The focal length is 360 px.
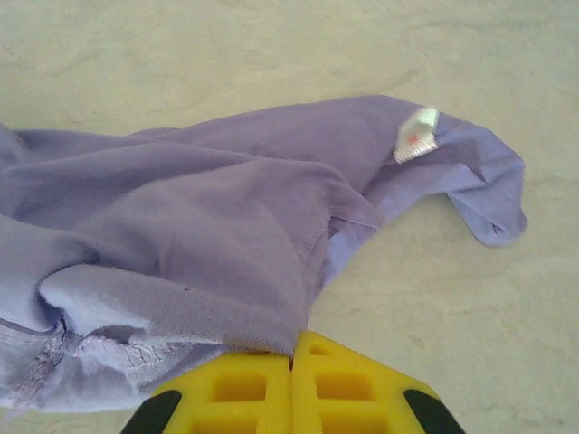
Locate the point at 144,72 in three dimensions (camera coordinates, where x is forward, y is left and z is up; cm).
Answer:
(29.6, 11.8, 12.2)

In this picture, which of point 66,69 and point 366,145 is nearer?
point 366,145

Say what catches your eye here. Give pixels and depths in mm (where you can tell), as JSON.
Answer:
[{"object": "white label", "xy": [416, 136], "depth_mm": 256}, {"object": "t-shirt", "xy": [208, 226]}]

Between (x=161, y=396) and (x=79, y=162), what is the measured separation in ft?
0.60

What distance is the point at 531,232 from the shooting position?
283 mm

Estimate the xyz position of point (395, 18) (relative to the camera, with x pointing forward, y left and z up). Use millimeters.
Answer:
(334, -105, 190)

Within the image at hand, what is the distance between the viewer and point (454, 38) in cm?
33.3

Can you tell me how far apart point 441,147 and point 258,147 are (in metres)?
0.13

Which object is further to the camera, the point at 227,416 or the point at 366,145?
the point at 366,145

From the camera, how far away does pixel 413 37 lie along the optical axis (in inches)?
12.98

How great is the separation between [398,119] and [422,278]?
0.12 metres

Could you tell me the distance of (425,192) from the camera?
25.2cm

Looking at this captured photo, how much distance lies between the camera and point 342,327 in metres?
0.25

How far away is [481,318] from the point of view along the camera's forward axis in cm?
26.0

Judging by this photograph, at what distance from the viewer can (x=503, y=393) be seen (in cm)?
24.7

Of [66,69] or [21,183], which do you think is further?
[66,69]

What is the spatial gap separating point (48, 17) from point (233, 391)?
1.204 feet

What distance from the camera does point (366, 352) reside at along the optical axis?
24.7 centimetres
